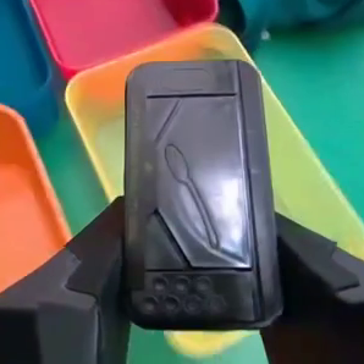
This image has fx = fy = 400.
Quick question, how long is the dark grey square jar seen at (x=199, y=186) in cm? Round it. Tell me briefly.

around 6 centimetres

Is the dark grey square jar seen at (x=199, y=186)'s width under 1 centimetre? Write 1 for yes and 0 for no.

0

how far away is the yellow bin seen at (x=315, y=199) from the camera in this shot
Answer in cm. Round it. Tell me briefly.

Around 26 centimetres.

